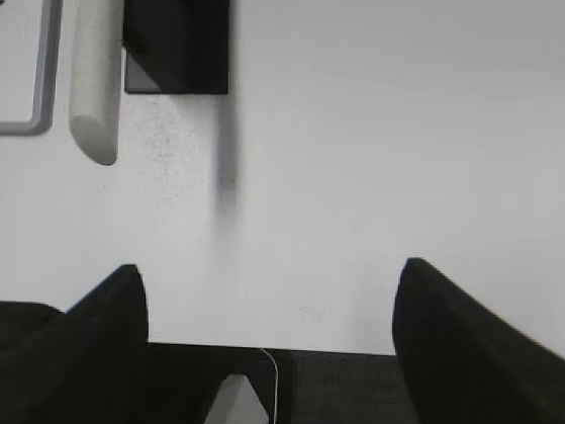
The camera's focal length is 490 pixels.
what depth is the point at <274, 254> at Estimated at 35.9 centimeters.
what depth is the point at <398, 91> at Estimated at 36.3 centimeters.
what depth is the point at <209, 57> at Estimated at 37.0 centimeters.
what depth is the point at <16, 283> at Estimated at 36.6 centimeters.
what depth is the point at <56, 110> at Estimated at 37.7 centimeters.
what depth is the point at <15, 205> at Estimated at 37.1 centimeters.
